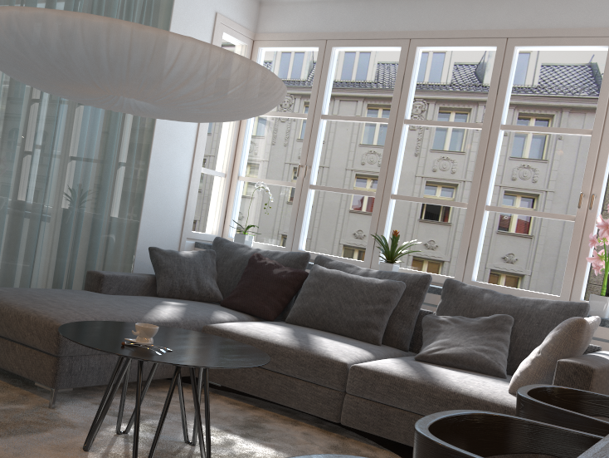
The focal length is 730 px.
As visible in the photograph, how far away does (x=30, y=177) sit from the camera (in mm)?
4397

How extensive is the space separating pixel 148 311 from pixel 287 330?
2.61 feet

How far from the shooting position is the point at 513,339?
397 centimetres

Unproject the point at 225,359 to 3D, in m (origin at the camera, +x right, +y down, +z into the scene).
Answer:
(-0.30, 0.49, 2.74)

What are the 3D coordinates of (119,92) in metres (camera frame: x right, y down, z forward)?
(-0.78, -0.57, 3.12)

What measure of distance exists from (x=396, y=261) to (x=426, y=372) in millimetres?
1583

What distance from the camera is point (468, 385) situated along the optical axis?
11.1 ft

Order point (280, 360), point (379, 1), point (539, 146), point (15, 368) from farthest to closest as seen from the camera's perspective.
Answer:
point (539, 146), point (379, 1), point (280, 360), point (15, 368)

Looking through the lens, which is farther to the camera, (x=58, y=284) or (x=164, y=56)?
(x=58, y=284)

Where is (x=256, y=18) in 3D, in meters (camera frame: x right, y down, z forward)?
(-0.39, -1.68, 6.04)

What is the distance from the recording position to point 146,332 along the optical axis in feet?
9.05

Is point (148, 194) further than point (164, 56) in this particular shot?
Yes

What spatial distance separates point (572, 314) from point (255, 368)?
5.63 feet

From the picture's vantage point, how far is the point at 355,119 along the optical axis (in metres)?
5.48

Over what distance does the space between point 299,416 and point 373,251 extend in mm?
1673

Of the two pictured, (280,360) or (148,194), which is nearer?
(280,360)

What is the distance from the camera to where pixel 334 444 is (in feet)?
11.5

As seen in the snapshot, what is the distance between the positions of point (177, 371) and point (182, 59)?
1.19 m

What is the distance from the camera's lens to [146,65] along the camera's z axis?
9.33 ft

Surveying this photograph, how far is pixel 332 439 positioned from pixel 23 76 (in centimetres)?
222

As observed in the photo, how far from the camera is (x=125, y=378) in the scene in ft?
9.84

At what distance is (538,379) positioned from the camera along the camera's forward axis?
10.9 feet

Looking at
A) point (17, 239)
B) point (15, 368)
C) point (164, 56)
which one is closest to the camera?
point (164, 56)
